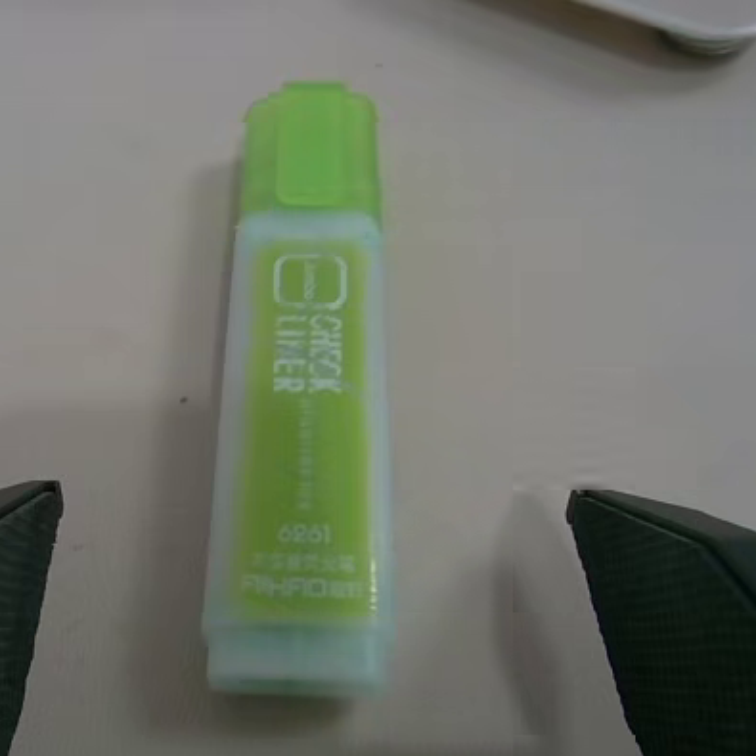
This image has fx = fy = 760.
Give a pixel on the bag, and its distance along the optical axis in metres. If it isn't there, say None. None
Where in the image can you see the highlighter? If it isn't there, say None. (299, 395)
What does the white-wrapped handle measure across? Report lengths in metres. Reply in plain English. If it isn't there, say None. None
